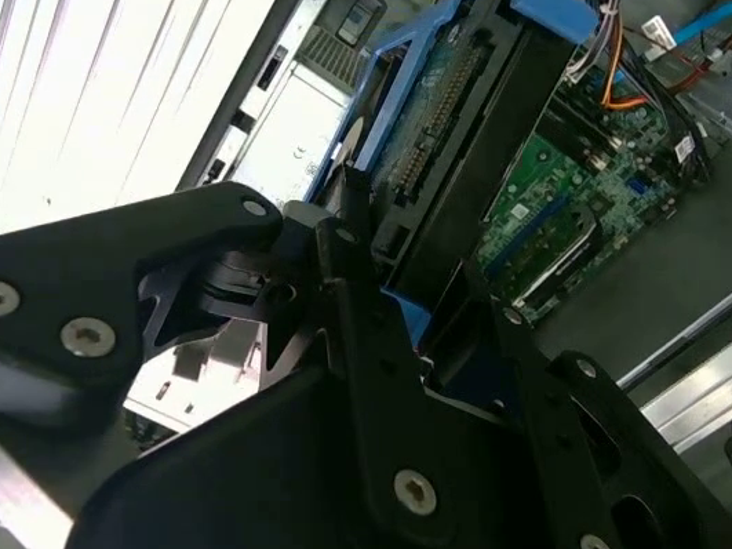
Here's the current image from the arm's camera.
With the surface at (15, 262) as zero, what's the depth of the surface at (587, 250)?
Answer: 436mm
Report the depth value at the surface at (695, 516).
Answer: 88mm
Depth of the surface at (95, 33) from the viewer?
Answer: 454mm
